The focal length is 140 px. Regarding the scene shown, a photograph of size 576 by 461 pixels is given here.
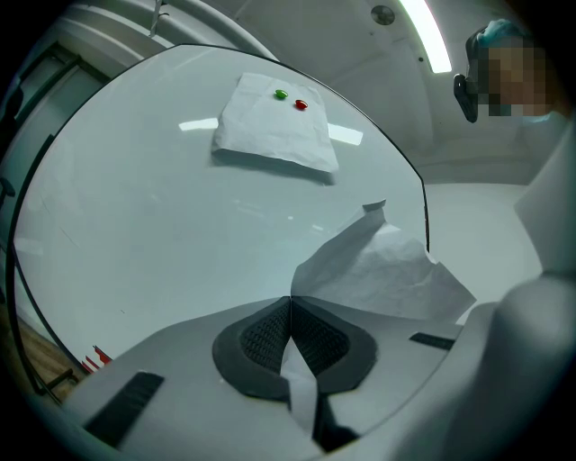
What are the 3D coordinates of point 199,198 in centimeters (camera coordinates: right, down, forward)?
(-10.8, -3.8, 14.4)

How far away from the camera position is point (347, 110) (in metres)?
0.314

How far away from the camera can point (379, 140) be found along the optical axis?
0.344 m

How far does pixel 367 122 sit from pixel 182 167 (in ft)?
1.746

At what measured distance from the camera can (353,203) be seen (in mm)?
230

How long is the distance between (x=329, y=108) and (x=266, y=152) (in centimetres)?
27.1

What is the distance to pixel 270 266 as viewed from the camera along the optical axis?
0.160 m

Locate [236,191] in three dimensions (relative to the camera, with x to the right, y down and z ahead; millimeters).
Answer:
(-67, -49, 162)

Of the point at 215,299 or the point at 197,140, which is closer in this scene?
the point at 215,299

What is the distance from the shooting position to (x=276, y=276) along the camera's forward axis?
161 millimetres

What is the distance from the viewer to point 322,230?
0.196 metres

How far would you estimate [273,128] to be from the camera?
0.637 ft

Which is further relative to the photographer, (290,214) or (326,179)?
(326,179)

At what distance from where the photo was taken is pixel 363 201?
0.242 metres

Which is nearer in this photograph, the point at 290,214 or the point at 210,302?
the point at 210,302

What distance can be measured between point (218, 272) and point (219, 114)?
0.243 metres

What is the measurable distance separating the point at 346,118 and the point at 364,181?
20.7 cm

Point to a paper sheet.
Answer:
(387, 270)
